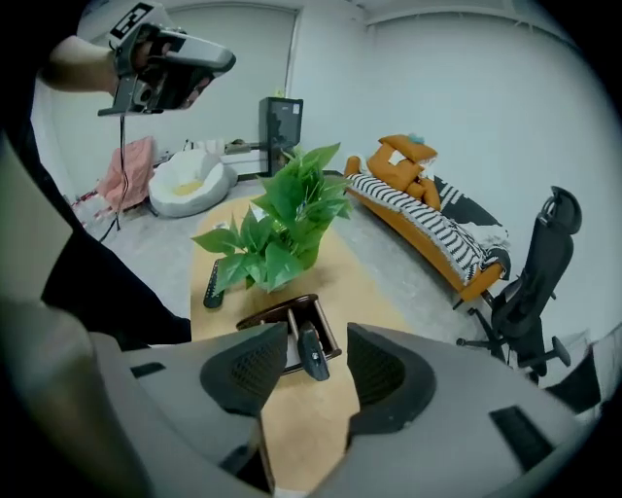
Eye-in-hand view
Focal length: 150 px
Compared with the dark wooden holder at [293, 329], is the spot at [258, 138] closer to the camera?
no
